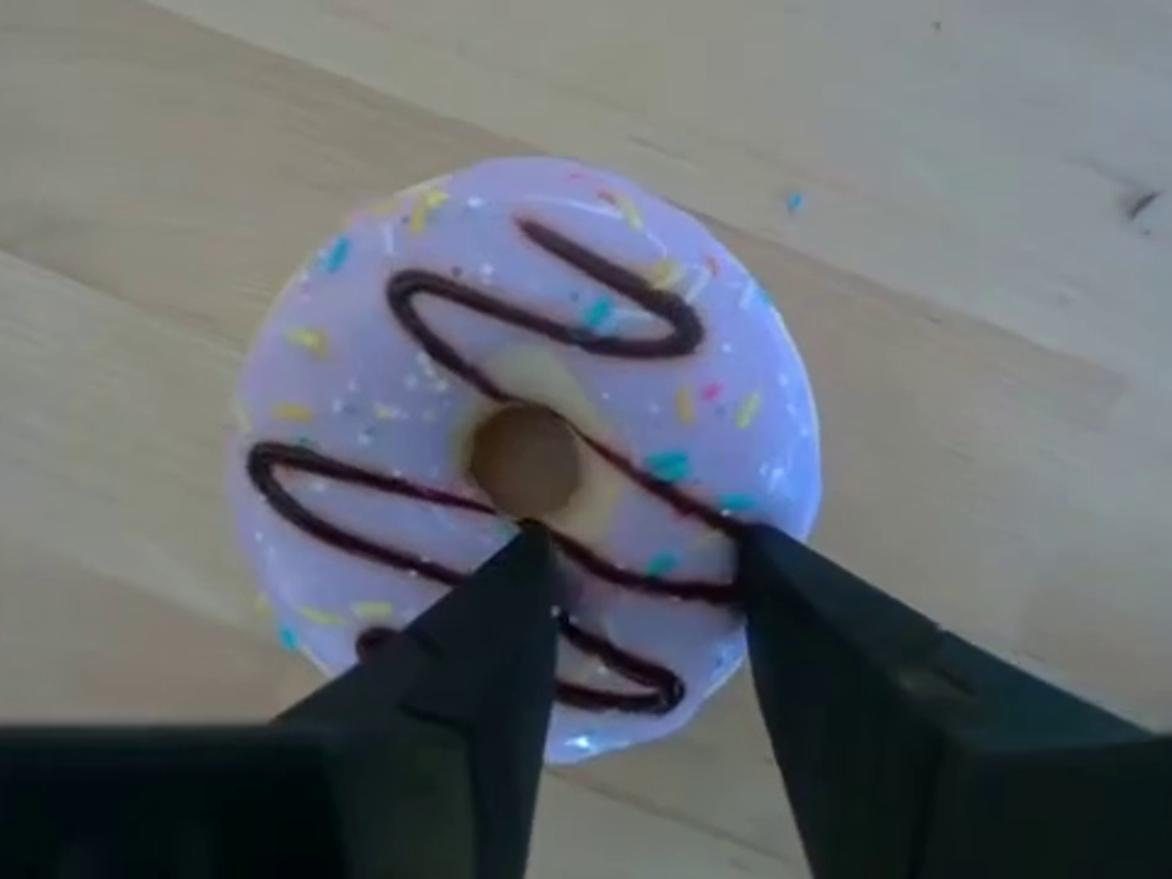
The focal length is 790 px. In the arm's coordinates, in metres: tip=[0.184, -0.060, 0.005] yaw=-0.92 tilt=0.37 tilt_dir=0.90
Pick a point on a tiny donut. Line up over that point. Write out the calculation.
Tiny donut: pixel (521, 291)
Spot straight below the gripper: (663, 570)
Offset right in the image ≈ -0.017 m
Offset up in the image ≈ 0.036 m
Image right, in the arm's axes = (cos(yaw), sin(yaw)) = (cos(-0.92), sin(-0.92)) = (0.606, -0.796)
Image up, in the arm's axes = (-sin(yaw), cos(yaw)) = (0.796, 0.606)
Move = offset right * image right + offset up * image up = -0.017 * (0.606, -0.796) + 0.036 * (0.796, 0.606) = (0.018, 0.035) m
Goal = tip + move = (0.184, -0.060) + (0.018, 0.035) = (0.202, -0.025) m
Length of the move = sqrt(0.018^2 + 0.035^2) = 0.039 m
Already lined up (within 0.02 m)? 0.039 >= 0.02, so no
